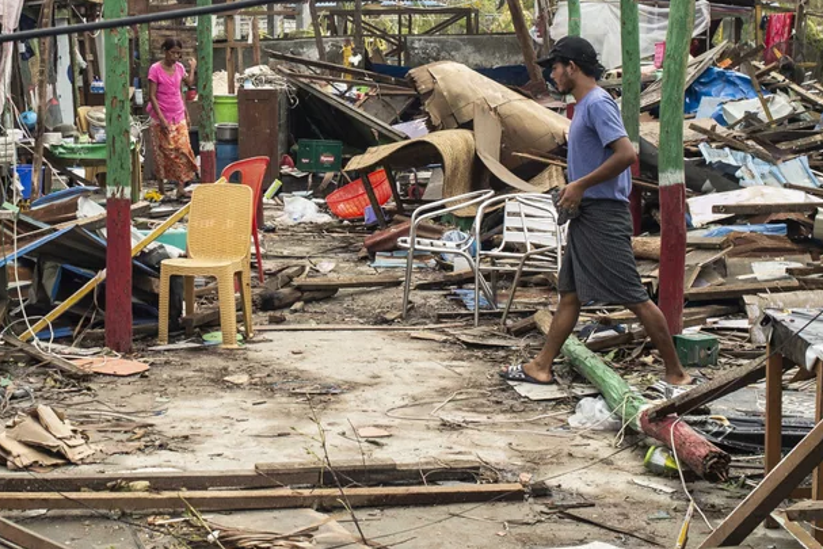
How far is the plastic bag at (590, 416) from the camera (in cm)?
714.8
